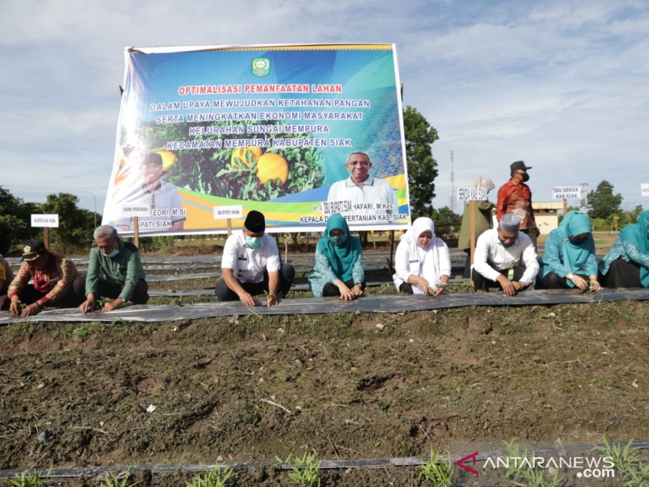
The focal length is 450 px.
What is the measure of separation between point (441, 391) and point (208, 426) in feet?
4.07

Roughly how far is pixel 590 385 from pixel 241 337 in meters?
2.37

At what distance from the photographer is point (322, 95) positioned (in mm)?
7215

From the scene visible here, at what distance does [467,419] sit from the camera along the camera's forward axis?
216 centimetres

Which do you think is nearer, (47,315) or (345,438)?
(345,438)

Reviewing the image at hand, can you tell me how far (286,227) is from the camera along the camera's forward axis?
272 inches

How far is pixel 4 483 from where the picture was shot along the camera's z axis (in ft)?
6.19

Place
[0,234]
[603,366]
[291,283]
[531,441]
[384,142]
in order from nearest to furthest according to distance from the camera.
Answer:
[531,441] → [603,366] → [291,283] → [384,142] → [0,234]

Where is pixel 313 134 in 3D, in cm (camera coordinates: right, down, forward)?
(-17, -171, 712)

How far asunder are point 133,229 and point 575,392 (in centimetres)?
625

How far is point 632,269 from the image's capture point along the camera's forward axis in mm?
4348

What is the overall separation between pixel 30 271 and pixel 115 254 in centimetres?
73

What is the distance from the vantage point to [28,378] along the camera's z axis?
9.30ft

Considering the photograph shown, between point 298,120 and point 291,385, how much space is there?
5311 millimetres

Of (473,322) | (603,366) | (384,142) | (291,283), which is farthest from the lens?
(384,142)

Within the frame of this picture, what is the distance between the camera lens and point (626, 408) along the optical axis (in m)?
2.18

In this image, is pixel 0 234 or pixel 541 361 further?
pixel 0 234

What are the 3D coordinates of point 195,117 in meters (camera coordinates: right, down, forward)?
(-2.03, -1.99, 7.22)

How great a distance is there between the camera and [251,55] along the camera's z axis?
7.37 metres

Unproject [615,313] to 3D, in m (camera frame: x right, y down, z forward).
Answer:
(2.38, 0.57, 3.65)

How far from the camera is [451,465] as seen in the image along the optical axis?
5.94 ft

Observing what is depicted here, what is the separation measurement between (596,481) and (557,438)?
27 cm
